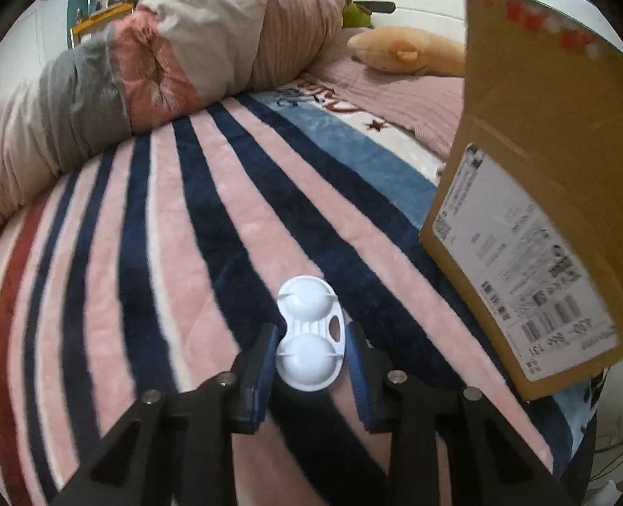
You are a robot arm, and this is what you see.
<question>Who is nearer to the camera, point [434, 282] or point [127, 176]?
(A) point [127, 176]
(B) point [434, 282]</question>
<answer>(B)</answer>
<question>Who is nearer to the camera, point [302, 472] or point [253, 300]?
(A) point [253, 300]
(B) point [302, 472]</question>
<answer>(B)</answer>
<question>Who is nearer to the camera, point [479, 140] or point [290, 232]?
(A) point [290, 232]
(B) point [479, 140]</question>
<answer>(B)</answer>
<question>what is distance of point [285, 177] to the camera
(A) 236 millimeters
(B) 361 millimeters
(C) 552 millimeters
(D) 154 millimeters</question>
<answer>(A)</answer>
